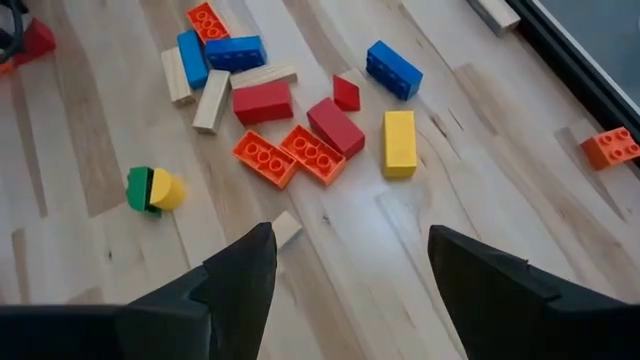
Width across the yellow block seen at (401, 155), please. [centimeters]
approximately 3.0 cm

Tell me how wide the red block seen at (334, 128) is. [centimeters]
approximately 3.3 cm

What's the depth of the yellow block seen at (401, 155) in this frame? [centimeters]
approximately 31.8 cm

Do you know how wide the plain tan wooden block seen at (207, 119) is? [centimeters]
approximately 2.8 cm

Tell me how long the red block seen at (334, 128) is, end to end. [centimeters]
approximately 6.5 cm

